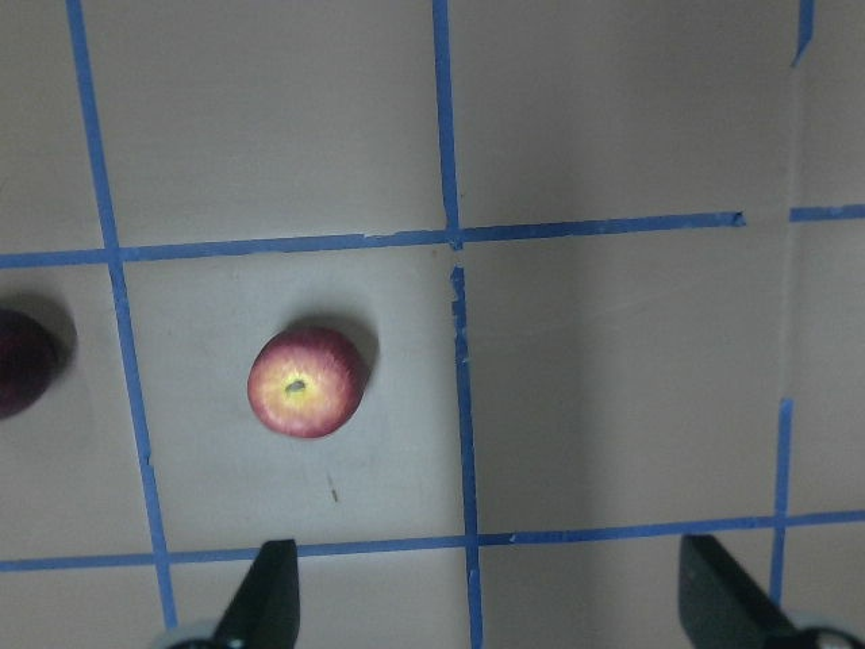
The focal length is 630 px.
Which side of the red apple at [307, 375] would I tap, left or right as seen in the image, to move it farther from the dark maroon apple at [29, 352]?
A. right
B. left
-> B
Would light from a torch held at the dark maroon apple at [29, 352] have to travel right or left across the picture to reach the red apple at [307, 375]?
A. left
B. right
-> B
